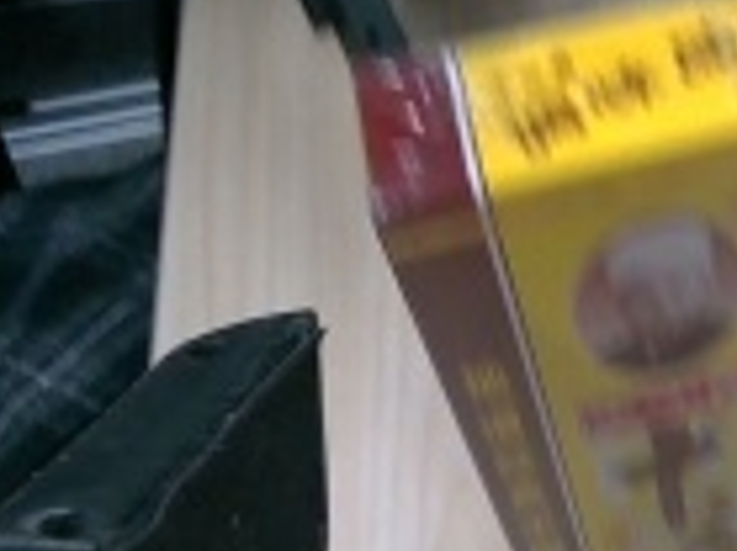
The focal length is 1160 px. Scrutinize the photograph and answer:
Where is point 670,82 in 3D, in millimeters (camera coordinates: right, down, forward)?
(33, -21, 123)

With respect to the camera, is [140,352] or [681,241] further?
[140,352]

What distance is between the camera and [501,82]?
0.129 meters

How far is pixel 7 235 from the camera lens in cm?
38.5

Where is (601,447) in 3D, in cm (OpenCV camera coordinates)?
(3.4, 2.5, 16.4)

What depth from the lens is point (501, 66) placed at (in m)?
0.130

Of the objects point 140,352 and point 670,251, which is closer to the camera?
point 670,251

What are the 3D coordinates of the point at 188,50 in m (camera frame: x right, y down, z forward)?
(-0.050, -0.066, 0.357)

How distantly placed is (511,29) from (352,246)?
86mm

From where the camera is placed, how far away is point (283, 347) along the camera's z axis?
91mm

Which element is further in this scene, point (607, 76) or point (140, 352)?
point (140, 352)

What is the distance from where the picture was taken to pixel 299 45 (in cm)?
34.6

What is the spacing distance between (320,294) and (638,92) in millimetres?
168

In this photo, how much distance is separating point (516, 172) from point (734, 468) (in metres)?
0.079

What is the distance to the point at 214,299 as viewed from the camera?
29.2 cm

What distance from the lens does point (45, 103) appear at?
133.6 cm

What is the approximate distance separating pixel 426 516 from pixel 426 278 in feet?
0.389

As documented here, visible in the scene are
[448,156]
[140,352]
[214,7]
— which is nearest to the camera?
[448,156]

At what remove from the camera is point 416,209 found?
123 millimetres

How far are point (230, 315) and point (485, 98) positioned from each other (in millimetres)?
168

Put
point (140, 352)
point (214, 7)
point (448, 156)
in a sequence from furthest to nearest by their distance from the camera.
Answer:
point (214, 7) → point (140, 352) → point (448, 156)

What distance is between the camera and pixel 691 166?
12.0 cm

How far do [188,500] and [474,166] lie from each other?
0.059m
